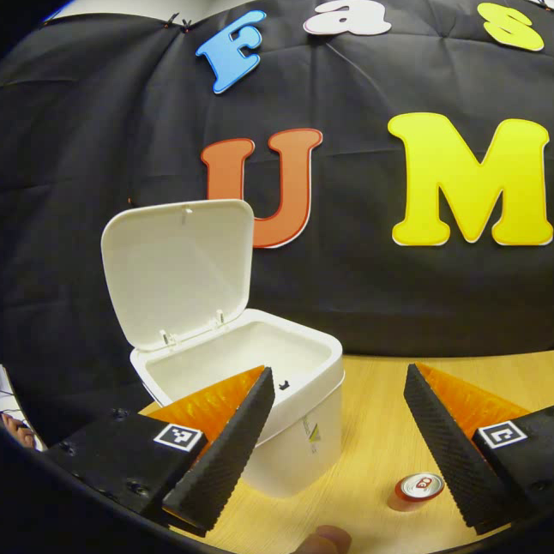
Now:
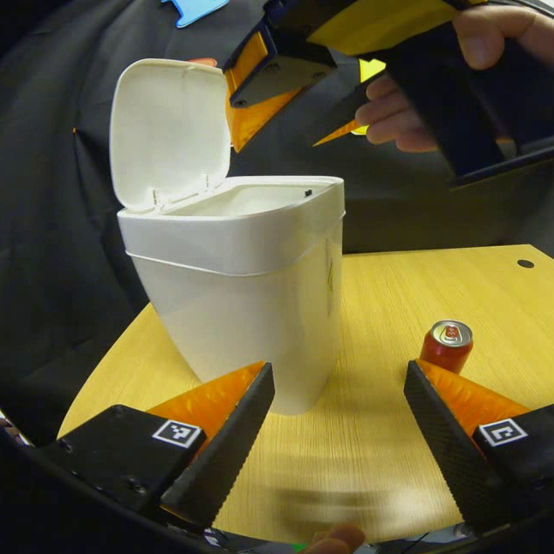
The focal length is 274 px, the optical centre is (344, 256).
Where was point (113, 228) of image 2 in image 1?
hidden
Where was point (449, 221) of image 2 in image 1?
[506, 330]
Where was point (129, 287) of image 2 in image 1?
hidden
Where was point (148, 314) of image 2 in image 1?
hidden
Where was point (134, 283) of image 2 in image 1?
hidden
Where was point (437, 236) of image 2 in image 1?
[492, 344]
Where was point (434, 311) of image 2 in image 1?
hidden
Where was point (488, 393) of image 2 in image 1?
on the gripper
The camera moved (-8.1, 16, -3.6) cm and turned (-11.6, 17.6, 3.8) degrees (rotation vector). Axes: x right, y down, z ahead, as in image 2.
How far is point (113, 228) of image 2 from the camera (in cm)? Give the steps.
Match in image 1: hidden, so can't triangulate
Depth ≈ 57.4 cm
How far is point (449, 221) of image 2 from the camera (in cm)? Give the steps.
Match in image 1: (506, 330)
Lens distortion: too large to triangulate
Depth ≈ 69.6 cm
